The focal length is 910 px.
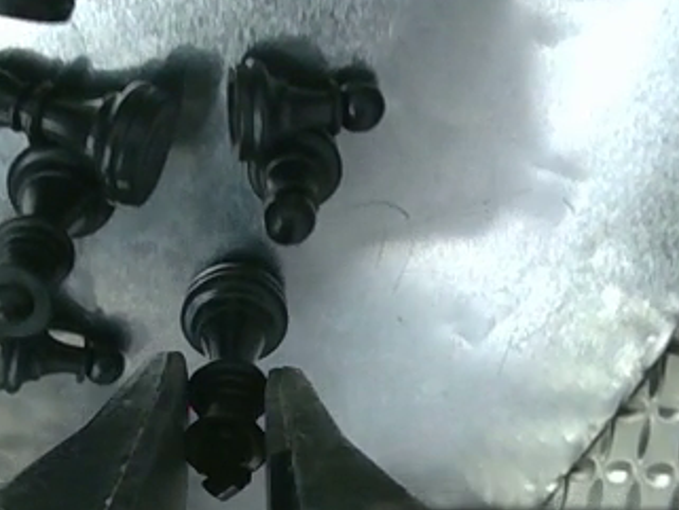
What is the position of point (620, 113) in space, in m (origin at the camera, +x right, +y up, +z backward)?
(0.045, 0.023, -0.151)

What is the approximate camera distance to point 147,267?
167 mm

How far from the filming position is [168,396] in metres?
0.125

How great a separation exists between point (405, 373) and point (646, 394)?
1.80 inches

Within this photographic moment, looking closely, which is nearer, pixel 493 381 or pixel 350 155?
pixel 350 155

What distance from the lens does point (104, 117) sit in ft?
0.448

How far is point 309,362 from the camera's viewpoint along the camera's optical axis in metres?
0.180

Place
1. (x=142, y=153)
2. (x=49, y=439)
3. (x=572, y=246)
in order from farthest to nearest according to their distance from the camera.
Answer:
(x=49, y=439)
(x=572, y=246)
(x=142, y=153)

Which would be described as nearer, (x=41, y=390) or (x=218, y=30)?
(x=218, y=30)

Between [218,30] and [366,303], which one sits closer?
[218,30]

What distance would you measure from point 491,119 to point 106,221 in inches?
2.62

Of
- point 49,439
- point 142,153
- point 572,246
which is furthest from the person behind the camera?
point 49,439

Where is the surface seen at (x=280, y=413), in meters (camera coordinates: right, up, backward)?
(-0.008, -0.020, -0.116)

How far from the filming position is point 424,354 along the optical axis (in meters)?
0.178

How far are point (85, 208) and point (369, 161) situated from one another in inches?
1.89

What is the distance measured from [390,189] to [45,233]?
5.9 centimetres

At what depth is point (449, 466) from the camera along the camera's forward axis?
0.193 m

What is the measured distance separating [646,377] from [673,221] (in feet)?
0.114

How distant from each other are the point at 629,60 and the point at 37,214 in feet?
0.319

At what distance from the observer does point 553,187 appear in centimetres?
15.8

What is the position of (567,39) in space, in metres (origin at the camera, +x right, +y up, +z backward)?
(0.035, 0.033, -0.144)

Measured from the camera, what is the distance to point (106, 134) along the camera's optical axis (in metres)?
0.137

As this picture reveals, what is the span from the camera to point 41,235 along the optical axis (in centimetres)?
14.7
